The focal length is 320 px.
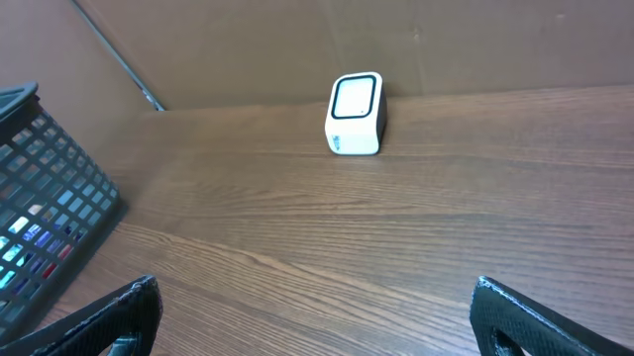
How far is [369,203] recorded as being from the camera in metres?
0.477

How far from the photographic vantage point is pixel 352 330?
0.365 metres

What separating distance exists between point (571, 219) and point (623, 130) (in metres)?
0.162

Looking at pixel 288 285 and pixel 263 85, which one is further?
pixel 263 85

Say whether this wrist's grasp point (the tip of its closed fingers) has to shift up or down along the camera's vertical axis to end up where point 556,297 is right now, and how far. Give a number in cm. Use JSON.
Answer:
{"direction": "down", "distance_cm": 8.6}

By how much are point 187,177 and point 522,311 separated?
27.65 inches

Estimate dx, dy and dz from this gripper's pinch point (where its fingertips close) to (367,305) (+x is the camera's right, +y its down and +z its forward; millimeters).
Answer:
(63, 117, 284)

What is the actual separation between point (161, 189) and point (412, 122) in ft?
1.759

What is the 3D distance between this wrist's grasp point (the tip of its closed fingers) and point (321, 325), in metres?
0.320

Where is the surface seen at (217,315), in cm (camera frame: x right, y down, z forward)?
(-13.3, 19.2, 43.9)

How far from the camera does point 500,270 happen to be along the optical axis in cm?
35.2

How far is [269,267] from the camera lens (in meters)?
0.462

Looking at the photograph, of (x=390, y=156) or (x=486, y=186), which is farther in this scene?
(x=390, y=156)

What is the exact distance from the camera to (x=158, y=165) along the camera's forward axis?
774 millimetres

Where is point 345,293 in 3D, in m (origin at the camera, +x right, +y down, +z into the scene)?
(0.039, 0.145, 0.398)

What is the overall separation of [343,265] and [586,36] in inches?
18.00

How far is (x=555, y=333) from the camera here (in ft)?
0.206

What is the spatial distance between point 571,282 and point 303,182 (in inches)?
14.80

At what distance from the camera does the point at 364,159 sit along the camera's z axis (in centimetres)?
54.2

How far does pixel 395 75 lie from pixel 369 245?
0.339m

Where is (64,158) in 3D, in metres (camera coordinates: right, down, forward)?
(-0.442, -0.032, 0.565)

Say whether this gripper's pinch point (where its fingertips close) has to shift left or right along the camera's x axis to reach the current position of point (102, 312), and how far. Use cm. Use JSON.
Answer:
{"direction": "left", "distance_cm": 4.6}

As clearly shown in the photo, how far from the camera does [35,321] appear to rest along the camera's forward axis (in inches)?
21.15

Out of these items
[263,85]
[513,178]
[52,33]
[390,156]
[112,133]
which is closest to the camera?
[513,178]

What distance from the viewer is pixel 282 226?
0.506 metres

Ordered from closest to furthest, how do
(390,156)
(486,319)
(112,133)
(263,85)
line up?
(486,319) → (390,156) → (263,85) → (112,133)

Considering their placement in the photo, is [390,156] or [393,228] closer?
[393,228]
